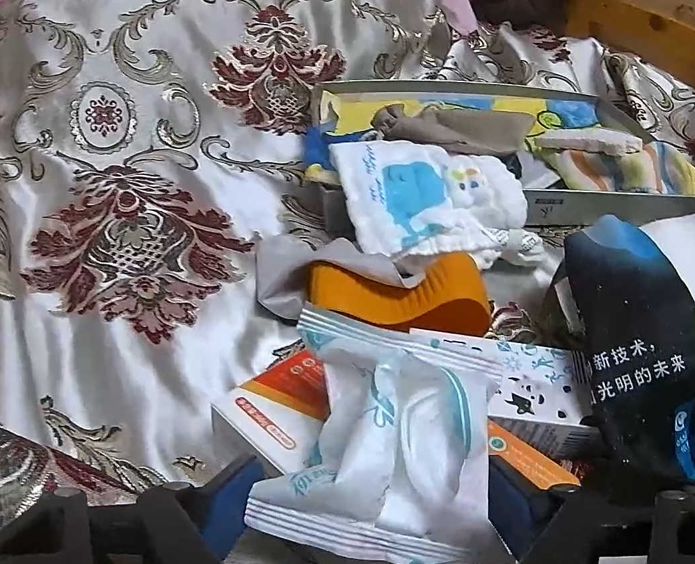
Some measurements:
Q1. Range to point (567,373)?
A1. approx. 24.1 centimetres

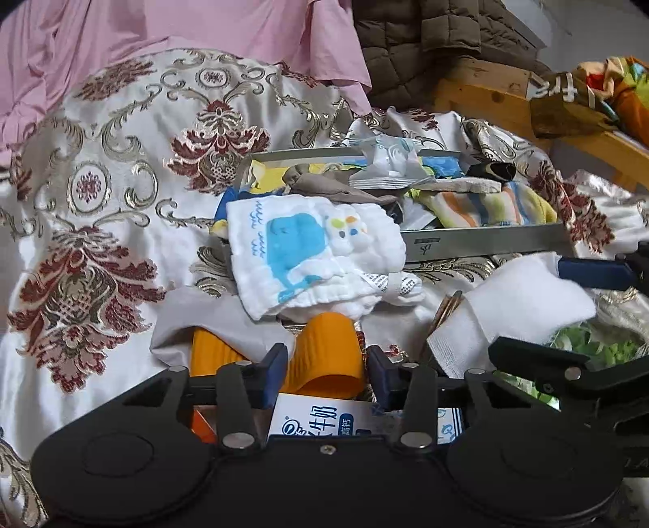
Q2. Range to point (412,217)?
A2. approx. 30.7 centimetres

